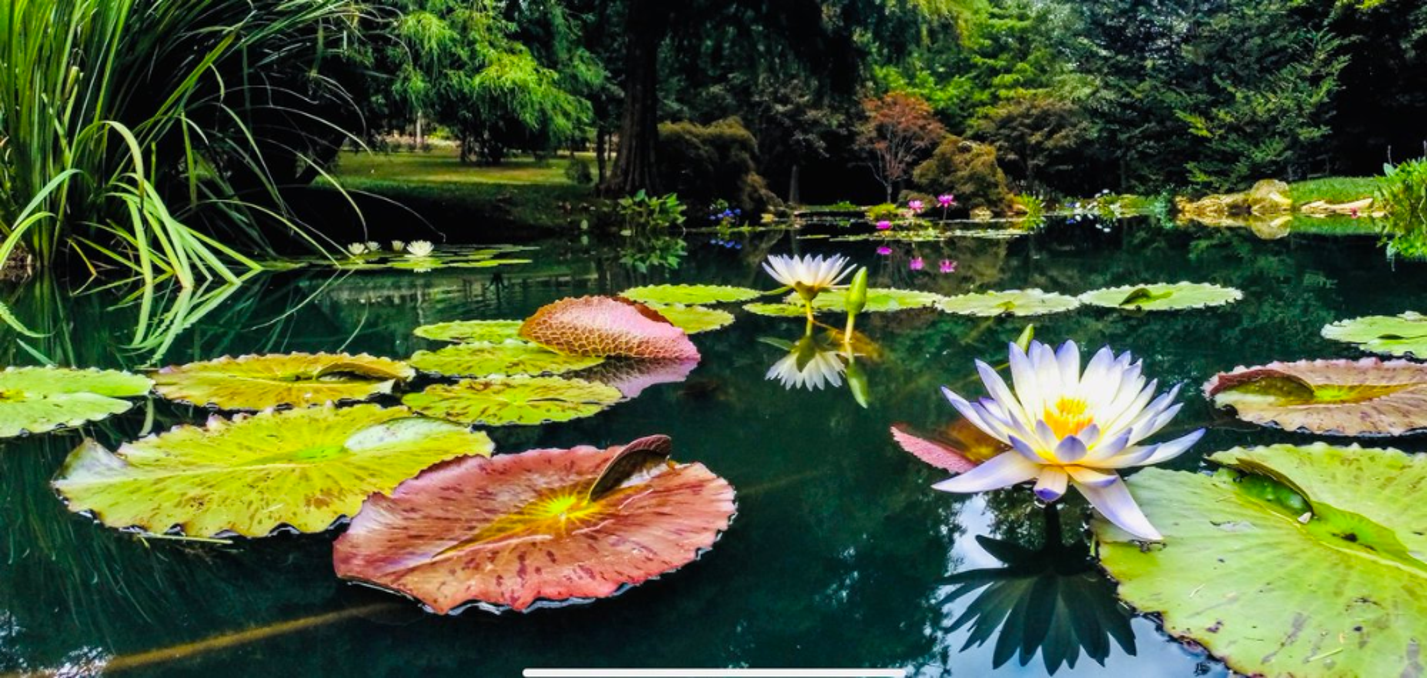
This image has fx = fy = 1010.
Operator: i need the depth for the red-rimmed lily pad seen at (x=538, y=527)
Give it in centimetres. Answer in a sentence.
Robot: The camera is 57.9 cm from the red-rimmed lily pad seen at (x=538, y=527).
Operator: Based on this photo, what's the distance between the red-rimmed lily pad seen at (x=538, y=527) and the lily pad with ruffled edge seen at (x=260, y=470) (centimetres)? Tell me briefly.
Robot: Close to 23.2 cm.
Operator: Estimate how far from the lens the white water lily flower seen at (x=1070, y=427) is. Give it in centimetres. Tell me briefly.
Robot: Approximately 60.8 cm.
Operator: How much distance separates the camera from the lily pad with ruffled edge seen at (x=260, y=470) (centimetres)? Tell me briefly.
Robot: Estimated at 68.3 cm.
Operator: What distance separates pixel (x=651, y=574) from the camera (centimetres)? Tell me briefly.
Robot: About 52.7 cm.
